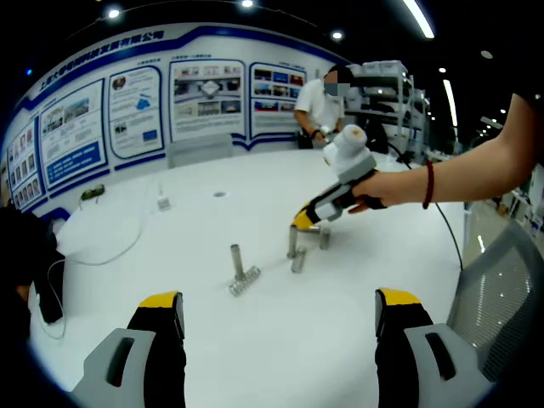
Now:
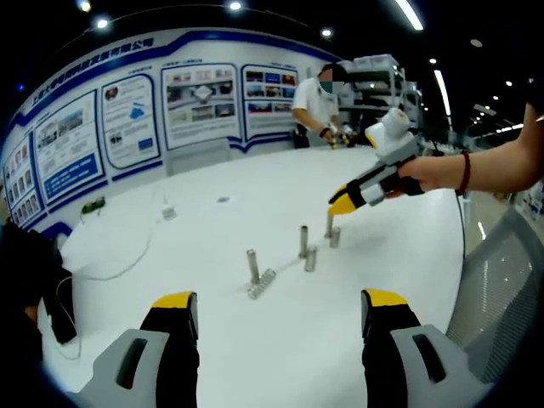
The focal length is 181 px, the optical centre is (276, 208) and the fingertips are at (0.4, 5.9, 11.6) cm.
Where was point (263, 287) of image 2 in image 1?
[246, 284]
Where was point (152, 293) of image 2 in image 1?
[140, 282]
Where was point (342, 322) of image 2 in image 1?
[330, 325]
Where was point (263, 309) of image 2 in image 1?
[248, 307]
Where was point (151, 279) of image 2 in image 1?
[140, 268]
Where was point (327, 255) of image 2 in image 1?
[316, 256]
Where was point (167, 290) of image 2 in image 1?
[155, 280]
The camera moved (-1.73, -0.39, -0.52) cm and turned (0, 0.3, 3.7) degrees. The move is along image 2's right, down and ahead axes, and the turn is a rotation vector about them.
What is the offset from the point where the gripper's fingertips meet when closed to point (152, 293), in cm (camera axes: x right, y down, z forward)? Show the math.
Match in image 1: (140, 282)
Lens distortion: too large to triangulate
Estimated depth ~ 21.7 cm
Right of the camera ~ -20.0 cm
Down from the camera ~ 13.8 cm
From the fingertips = (right, down, depth) - fingertips = (-20.0, 13.8, 21.7) - (0.4, 5.9, 11.6) = (-20.4, 7.9, 10.1) cm
Is that point where the fingertips would close? no
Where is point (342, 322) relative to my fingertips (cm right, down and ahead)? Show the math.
Match in image 1: (330, 325)
Lens distortion: too large to triangulate
Estimated depth ~ 17.7 cm
Right of the camera ~ 8.0 cm
Down from the camera ~ 13.9 cm
From the fingertips = (right, down, depth) - fingertips = (8.0, 13.9, 17.7) - (0.4, 5.9, 11.6) = (7.6, 8.0, 6.1) cm
Is that point where the fingertips would close? no
